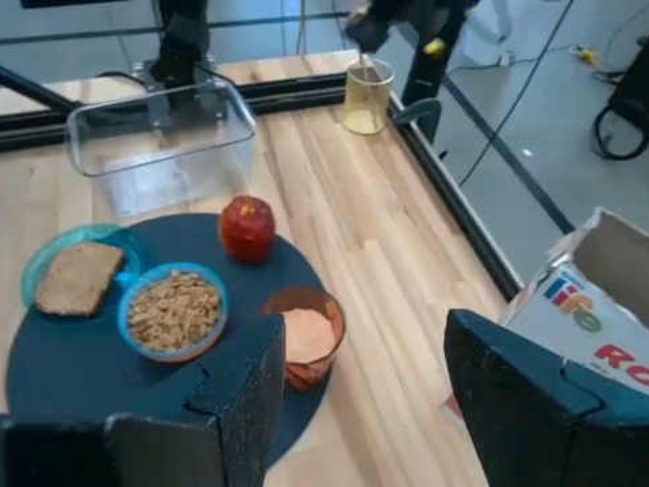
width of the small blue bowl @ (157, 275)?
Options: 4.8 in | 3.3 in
4.8 in
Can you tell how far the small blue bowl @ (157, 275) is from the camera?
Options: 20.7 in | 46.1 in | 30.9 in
20.7 in
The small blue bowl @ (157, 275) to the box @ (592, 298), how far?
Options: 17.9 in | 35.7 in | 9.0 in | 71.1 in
17.9 in
